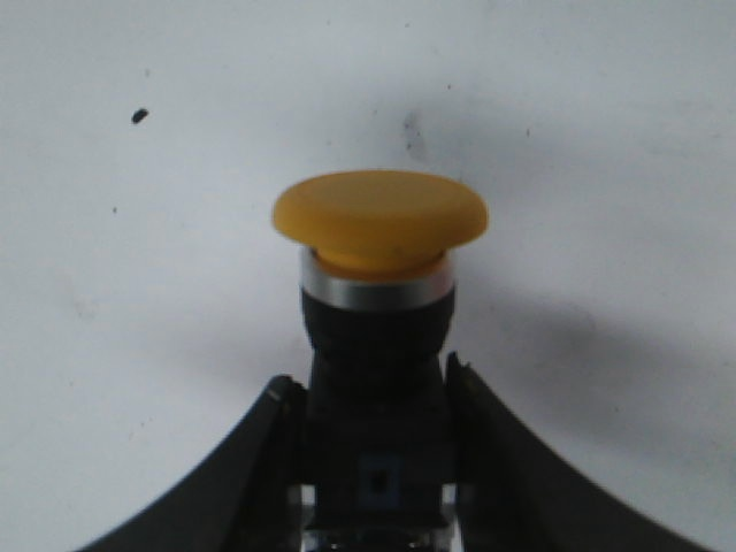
### how far away is the spot at (56, 268) from the camera in this shot
Report lengths in inches. A rough figure will do. Answer in JSON.
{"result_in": 8}

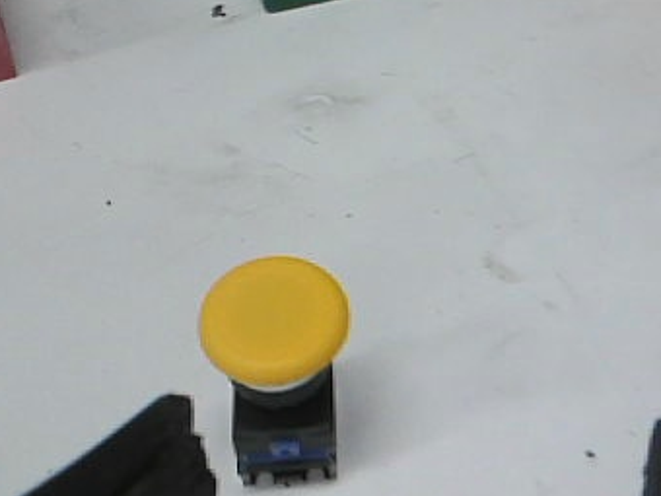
### how far away is the spot at (605, 0) from the camera in this shot
Report lengths in inches. A rough figure will do. Answer in JSON.
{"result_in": 16}

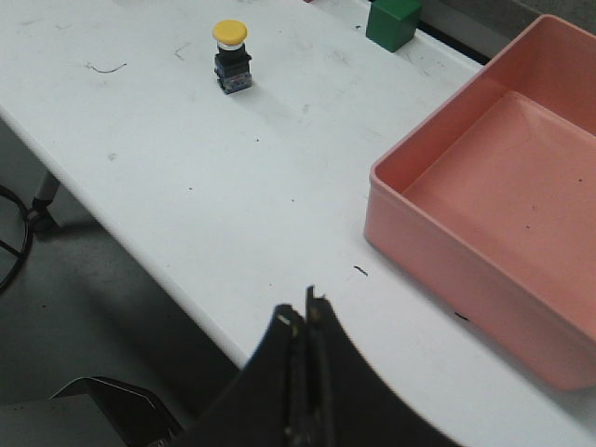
### how far away is the spot at (258, 59) from the camera in this shot
Report lengths in inches. A rough figure will do. Answer in JSON.
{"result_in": 23}

